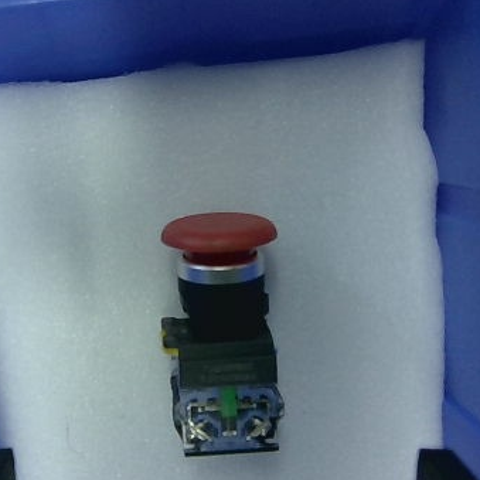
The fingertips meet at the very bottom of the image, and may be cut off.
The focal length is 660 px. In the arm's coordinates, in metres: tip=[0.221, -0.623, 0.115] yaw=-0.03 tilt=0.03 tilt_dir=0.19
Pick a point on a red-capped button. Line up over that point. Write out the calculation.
Red-capped button: pixel (215, 237)
Going straight down, the gripper lands at: (204, 383)
Error right in the image: about 0.004 m
Error up in the image: about 0.049 m
Image right, in the arm's axes = (cos(yaw), sin(yaw)) = (cos(-0.03), sin(-0.03)) = (1.000, -0.030)
Image up, in the arm's axes = (-sin(yaw), cos(yaw)) = (0.030, 1.000)
Move = error right * image right + error up * image up = 0.004 * (1.000, -0.030) + 0.049 * (0.030, 1.000) = (0.005, 0.049) m
Goal = tip + move = (0.221, -0.623) + (0.005, 0.049) = (0.226, -0.574) m
Distance to move = sqrt(0.005^2 + 0.049^2) = 0.049 m
Lined up already (within 0.02 m)? 0.049 >= 0.02, so no
